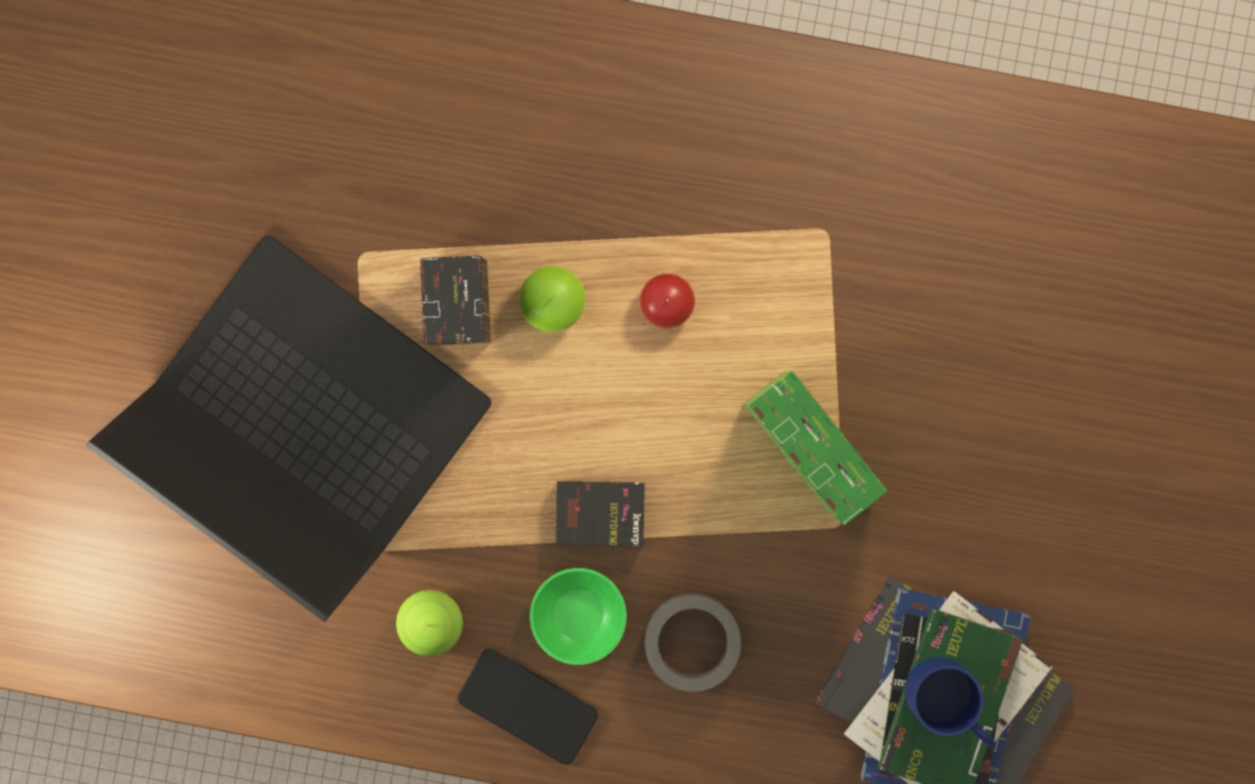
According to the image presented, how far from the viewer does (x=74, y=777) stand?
4.499 meters

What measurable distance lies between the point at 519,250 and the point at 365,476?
299 millimetres

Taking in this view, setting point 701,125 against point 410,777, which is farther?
point 410,777

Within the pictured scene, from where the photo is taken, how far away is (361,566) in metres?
3.722

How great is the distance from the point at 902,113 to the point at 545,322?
0.456m

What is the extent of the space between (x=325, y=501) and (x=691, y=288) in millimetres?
463

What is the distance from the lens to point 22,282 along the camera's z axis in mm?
3787

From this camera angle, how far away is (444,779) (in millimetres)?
4498

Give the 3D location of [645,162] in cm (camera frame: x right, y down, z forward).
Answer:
(2.0, -25.2, 378.4)

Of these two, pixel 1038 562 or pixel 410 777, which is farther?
pixel 410 777

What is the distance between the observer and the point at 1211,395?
12.416 ft

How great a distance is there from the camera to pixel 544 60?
12.415 feet

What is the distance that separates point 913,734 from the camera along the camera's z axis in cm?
368.9

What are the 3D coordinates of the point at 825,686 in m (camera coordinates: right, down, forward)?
(0.217, 0.323, 3.786)

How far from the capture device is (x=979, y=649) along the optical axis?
12.100 feet

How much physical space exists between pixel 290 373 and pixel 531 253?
295 millimetres
